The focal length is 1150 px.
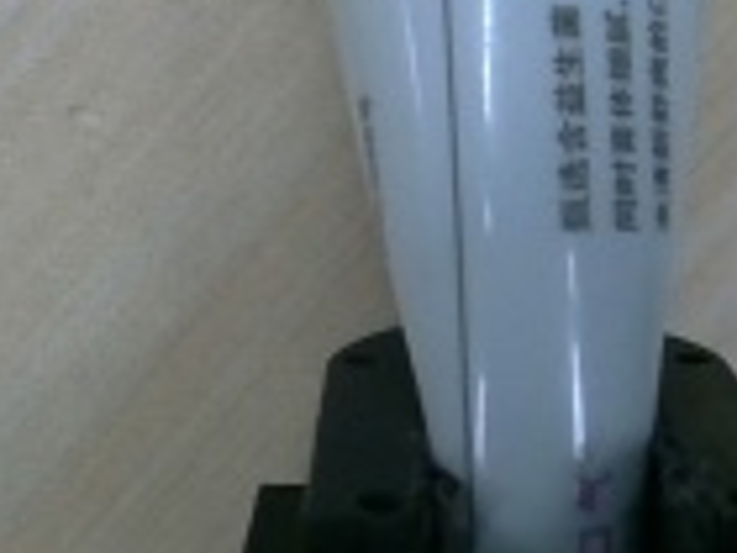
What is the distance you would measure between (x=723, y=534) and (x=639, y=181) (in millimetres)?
25

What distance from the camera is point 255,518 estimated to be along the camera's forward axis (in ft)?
0.302

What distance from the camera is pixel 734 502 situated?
0.240 feet

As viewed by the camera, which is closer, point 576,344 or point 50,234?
point 576,344

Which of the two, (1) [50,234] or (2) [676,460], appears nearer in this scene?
(2) [676,460]

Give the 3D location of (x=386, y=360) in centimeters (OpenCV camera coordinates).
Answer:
(0.2, 0.8, 10.5)

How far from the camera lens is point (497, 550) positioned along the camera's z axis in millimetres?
81

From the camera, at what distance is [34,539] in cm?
11.1

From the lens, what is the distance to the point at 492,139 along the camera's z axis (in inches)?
3.08

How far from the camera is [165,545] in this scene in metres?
0.111

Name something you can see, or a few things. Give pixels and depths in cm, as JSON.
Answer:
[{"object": "white toothpaste tube", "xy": [550, 107], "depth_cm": 7.8}]

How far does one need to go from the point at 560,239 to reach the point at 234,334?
0.134 feet

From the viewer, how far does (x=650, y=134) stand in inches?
3.18

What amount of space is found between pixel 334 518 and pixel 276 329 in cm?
3.8

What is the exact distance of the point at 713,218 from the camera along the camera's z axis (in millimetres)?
111

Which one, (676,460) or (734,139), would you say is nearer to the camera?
(676,460)

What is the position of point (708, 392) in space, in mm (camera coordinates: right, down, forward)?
(26, 9, 86)

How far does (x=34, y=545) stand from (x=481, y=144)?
0.062 m
